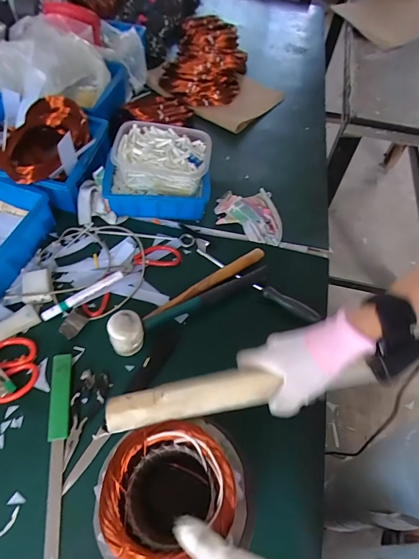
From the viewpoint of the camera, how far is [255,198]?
695mm

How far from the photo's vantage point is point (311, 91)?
907 millimetres

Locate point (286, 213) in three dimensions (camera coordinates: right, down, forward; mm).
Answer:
(166, -142, 735)

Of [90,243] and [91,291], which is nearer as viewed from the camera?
[91,291]

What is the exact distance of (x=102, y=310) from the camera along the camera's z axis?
0.568 meters

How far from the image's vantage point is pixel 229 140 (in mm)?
794

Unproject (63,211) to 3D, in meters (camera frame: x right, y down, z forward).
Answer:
(-0.279, -0.129, 0.645)

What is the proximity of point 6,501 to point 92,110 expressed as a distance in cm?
67.8

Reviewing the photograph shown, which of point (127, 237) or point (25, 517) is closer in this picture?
point (25, 517)

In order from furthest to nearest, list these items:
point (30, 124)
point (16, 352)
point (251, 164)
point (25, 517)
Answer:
point (251, 164) > point (30, 124) > point (16, 352) > point (25, 517)

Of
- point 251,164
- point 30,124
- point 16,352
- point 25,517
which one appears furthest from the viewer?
point 251,164

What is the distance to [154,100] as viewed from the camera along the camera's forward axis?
803 millimetres

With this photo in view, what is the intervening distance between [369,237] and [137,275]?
136.9 cm

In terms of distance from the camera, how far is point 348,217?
5.215 ft

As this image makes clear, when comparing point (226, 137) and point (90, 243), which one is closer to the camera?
point (90, 243)

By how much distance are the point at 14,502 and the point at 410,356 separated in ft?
1.644

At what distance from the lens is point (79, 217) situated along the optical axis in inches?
25.59

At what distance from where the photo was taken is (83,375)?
1.657ft

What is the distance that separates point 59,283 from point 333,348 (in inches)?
18.11

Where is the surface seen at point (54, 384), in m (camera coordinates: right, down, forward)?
(-0.223, 0.151, 0.487)

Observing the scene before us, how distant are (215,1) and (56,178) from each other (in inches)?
39.41

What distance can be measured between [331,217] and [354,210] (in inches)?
5.25

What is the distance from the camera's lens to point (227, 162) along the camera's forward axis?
0.757 metres
